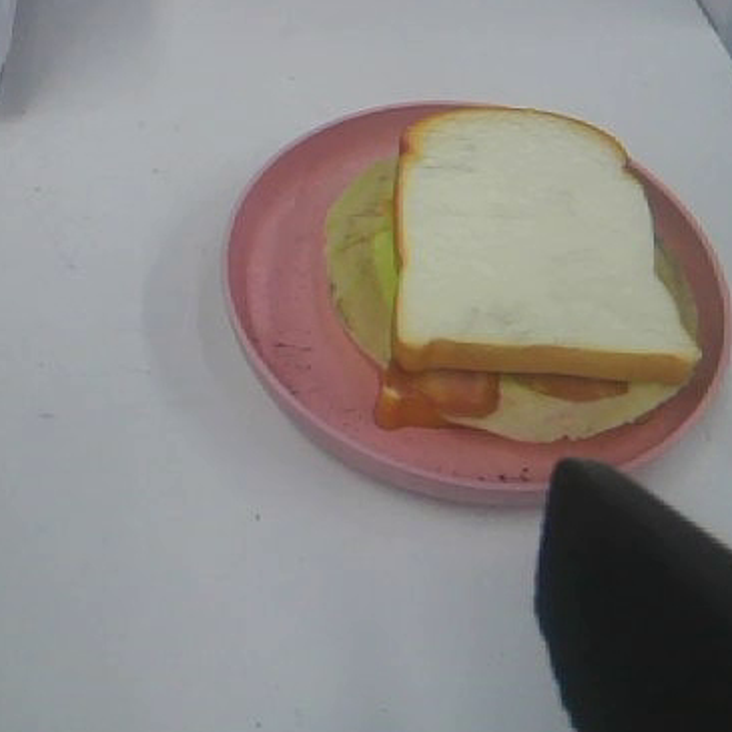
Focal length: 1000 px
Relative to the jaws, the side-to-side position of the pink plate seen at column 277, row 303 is 21 mm right.
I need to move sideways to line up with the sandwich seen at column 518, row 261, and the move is 113 mm right.
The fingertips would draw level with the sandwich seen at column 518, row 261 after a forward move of 265 mm.
